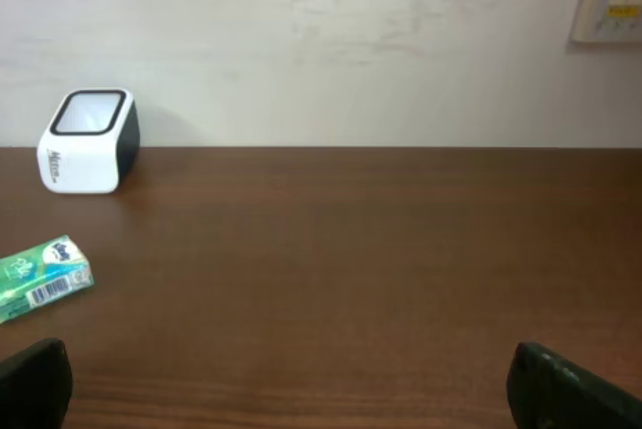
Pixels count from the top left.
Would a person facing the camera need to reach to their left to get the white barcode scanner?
no
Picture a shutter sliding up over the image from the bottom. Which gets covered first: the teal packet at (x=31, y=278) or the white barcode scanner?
the teal packet
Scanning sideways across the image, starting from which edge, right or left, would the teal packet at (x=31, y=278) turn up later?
right
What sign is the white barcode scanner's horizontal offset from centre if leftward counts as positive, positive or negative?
positive
